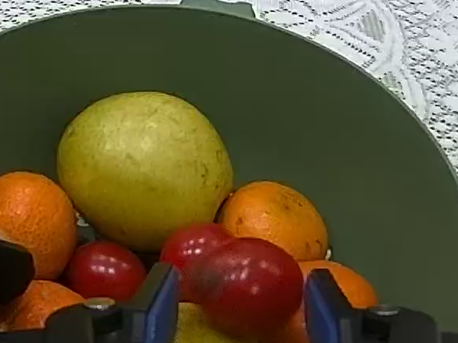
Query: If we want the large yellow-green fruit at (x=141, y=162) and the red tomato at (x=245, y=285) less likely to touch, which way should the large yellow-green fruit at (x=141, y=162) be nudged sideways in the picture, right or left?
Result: left
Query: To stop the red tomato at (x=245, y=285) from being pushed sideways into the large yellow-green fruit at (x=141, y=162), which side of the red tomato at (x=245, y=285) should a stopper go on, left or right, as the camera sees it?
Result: left
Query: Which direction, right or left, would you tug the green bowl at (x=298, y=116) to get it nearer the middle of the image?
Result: left
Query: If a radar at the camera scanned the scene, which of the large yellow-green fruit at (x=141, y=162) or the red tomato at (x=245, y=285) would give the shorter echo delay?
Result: the red tomato
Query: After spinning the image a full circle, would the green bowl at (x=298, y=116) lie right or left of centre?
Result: right
